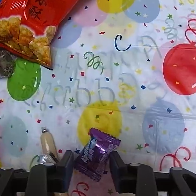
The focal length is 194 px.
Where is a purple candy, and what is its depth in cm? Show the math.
Position in the image: (96, 153)
Endpoints: (86, 176), (106, 133)
Size in the image = √((106 − 86)² + (176 − 133)²) = 47 px
True size ≈ 4.3 cm
Distance from the camera = focal length × true size / size in the image = 194 × 4.3 / 47 = 17.7 cm
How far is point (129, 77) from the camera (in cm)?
17.3
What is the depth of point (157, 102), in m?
0.163
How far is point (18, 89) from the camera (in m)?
0.202
